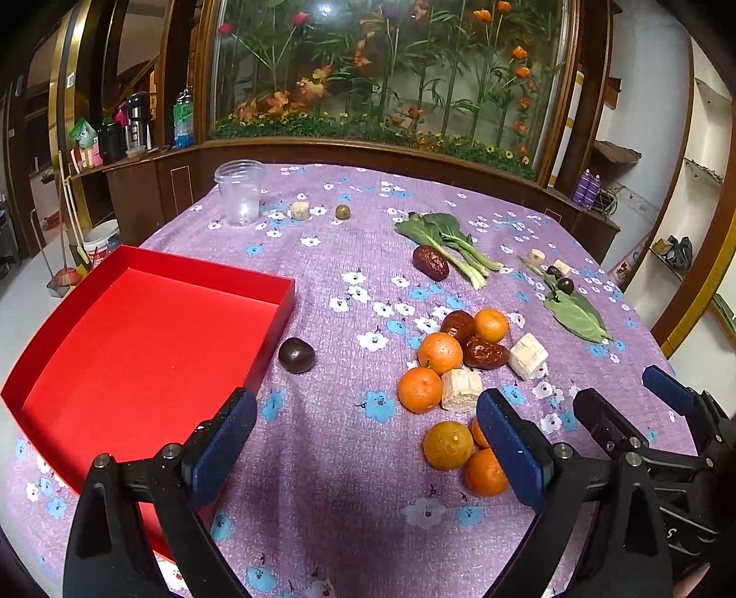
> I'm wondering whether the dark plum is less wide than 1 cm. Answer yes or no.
no
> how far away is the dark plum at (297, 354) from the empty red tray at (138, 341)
15.6 cm
